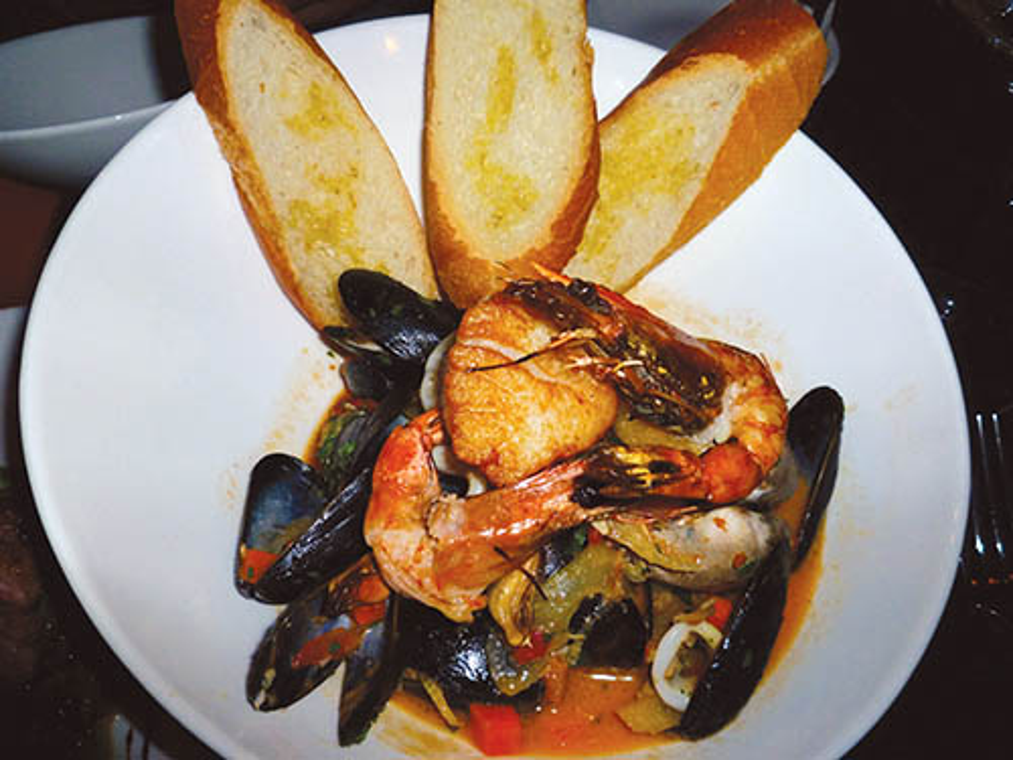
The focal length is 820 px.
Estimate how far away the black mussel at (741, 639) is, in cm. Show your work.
Edges: (790, 542), (697, 739)
Real span ≈ 6.7 cm
Span in pixels = √((790 − 697)² + (739 − 542)²) = 218 px
Distance = focal length × real span / span in pixels = 820 × 6.7 / 218 = 25.2 cm
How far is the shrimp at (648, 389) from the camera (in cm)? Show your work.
Edges: (503, 293), (785, 421)
Real span ≈ 9.9 cm
Span in pixels = √((785 − 503)² + (421 − 293)²) = 310 px
Distance = focal length × real span / span in pixels = 820 × 9.9 / 310 = 26.2 cm
